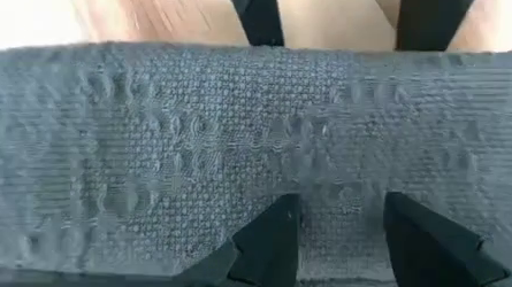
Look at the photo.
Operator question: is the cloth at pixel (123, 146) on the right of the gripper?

no

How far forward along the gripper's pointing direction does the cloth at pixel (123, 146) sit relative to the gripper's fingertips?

7 mm more.

